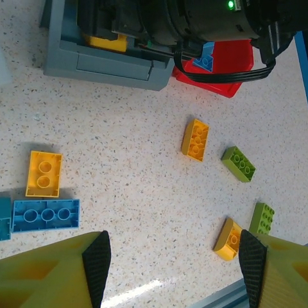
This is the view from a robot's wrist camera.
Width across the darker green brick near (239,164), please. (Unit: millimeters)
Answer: 38 millimeters
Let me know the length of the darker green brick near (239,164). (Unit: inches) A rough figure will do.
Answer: 3 inches
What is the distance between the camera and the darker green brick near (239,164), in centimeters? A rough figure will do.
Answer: 44 centimeters
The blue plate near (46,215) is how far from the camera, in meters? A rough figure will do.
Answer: 0.26 meters
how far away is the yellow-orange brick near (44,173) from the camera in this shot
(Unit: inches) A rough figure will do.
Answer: 11 inches
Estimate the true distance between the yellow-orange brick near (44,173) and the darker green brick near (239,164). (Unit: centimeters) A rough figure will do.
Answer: 31 centimeters
